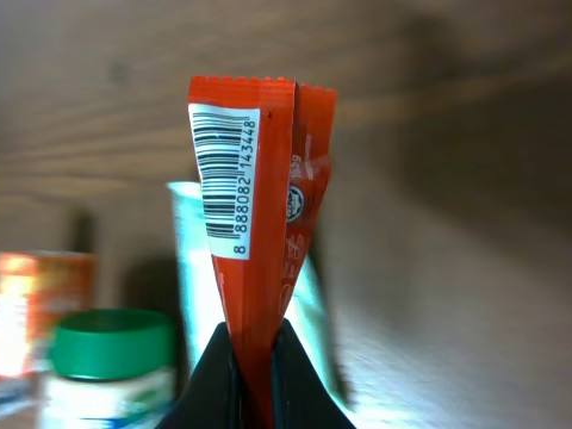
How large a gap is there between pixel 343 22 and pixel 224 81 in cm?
16.2

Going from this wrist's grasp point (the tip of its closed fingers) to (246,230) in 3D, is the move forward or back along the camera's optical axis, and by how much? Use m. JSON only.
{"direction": "back", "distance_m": 0.018}

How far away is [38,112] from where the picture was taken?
29.5 centimetres

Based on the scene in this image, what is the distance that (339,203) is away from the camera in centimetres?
21.0

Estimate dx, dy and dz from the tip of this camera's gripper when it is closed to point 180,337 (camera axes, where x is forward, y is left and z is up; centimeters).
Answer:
(14.1, 5.6, -4.2)

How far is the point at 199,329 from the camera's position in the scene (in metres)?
0.21

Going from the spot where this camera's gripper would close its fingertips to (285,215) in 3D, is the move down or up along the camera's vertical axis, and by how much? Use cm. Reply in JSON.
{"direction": "up", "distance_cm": 3.4}

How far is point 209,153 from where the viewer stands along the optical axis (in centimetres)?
7.9

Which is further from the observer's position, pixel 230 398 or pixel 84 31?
pixel 84 31

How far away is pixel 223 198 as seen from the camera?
3.05 inches

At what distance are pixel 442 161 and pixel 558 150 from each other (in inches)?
1.80

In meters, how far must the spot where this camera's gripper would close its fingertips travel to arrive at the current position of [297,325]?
0.10

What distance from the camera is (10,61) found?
312 mm

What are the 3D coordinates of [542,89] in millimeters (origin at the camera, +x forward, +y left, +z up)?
(183, -114, 56)

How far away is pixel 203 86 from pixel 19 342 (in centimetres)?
22.1

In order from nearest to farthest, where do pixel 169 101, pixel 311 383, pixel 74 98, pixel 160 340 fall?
pixel 311 383 < pixel 160 340 < pixel 169 101 < pixel 74 98

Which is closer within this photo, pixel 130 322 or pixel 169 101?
pixel 130 322

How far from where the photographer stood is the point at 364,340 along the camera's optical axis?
20.0 centimetres

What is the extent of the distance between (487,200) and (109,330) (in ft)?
0.64

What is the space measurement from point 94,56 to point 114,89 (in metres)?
0.04

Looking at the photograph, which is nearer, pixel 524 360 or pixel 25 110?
pixel 524 360

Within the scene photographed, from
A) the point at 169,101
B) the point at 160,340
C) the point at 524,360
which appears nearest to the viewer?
the point at 524,360

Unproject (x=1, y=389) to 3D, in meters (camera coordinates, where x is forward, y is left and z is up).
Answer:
(0.248, 0.197, -0.121)

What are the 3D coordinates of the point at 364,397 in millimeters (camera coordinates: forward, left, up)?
(199, -39, -92)

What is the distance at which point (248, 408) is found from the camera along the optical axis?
0.08m

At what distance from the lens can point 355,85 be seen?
211mm
